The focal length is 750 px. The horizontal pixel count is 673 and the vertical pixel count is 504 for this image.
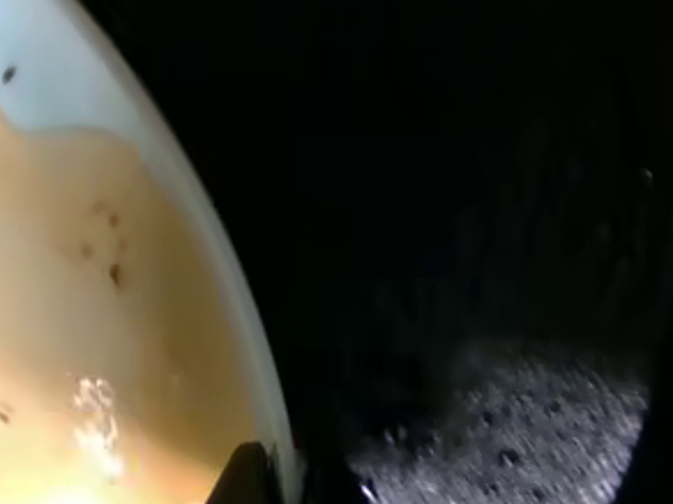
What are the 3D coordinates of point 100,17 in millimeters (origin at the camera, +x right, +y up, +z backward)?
(-29, 29, -89)

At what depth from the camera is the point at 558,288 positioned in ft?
0.303

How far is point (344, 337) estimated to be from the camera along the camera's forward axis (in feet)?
0.318

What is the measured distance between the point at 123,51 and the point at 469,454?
2.67 inches

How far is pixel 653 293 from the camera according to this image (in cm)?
9.1

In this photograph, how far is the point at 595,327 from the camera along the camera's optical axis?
0.306 ft

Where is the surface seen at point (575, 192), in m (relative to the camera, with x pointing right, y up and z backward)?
(0.027, 0.007, -0.089)

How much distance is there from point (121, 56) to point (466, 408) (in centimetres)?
6.2

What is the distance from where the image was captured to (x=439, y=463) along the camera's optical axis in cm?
10.1

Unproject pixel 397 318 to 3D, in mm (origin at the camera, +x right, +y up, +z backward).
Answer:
(8, -8, -96)

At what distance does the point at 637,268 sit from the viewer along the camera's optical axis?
0.090 m

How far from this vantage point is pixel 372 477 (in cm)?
10.3

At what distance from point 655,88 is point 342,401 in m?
0.053

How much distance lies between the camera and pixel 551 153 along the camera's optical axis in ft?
0.288

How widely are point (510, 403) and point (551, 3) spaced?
49 millimetres

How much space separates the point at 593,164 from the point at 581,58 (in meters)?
0.012

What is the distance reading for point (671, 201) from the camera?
3.46 inches
